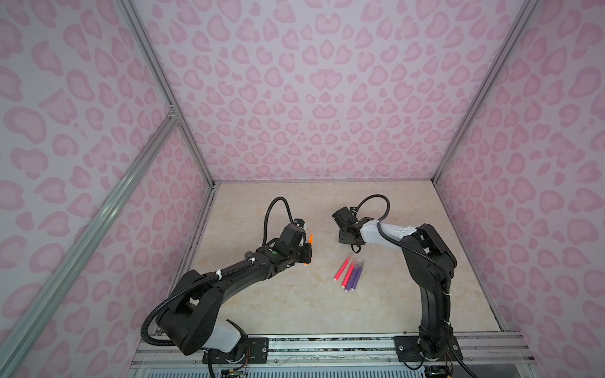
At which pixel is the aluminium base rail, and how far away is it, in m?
(401, 350), 0.746 m
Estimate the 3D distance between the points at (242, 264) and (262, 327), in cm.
37.5
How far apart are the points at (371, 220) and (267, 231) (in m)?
0.32
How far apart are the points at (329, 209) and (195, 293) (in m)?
0.73
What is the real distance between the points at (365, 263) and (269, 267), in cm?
47.0
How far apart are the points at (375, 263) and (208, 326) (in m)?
0.67
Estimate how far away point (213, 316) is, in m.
0.45
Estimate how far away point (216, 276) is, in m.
0.47
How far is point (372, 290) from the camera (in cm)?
87.3
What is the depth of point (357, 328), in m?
0.79
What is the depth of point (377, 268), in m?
0.94
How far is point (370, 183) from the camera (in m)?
1.23
